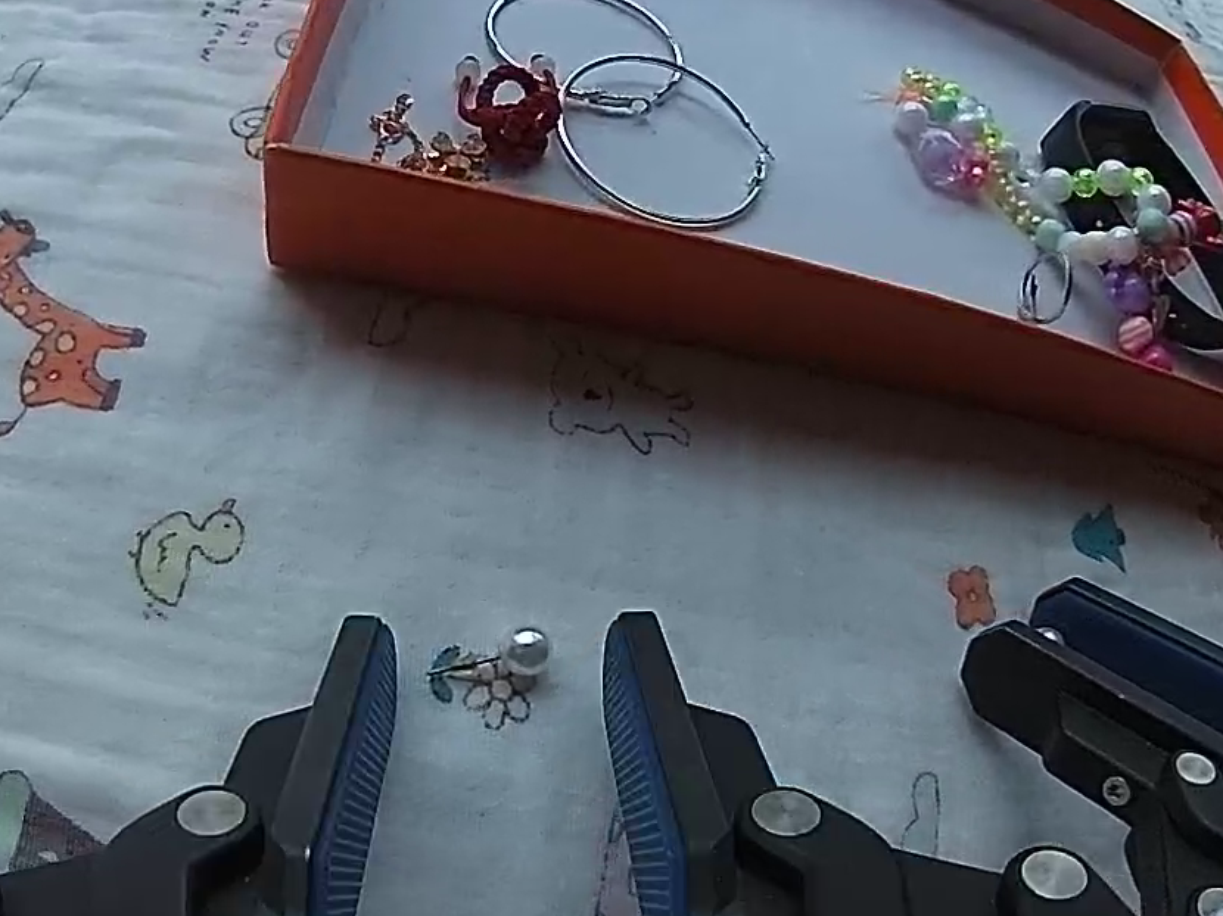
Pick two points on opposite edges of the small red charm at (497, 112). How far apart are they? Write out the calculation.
Actual size ≈ 2.1 cm
Endpoints: (458, 112), (559, 112)
Size in pixels = 559 - 458 = 101 px
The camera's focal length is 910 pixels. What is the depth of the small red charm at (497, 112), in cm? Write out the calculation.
Depth = focal length * actual size / size in pixels = 910 * 2.1 / 101 = 18.9 cm
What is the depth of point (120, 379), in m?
0.143
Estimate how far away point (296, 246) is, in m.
0.154
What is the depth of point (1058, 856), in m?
0.066
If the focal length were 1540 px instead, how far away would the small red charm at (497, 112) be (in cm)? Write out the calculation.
Depth = focal length * actual size / size in pixels = 1540 * 2.1 / 101 = 32.0 cm
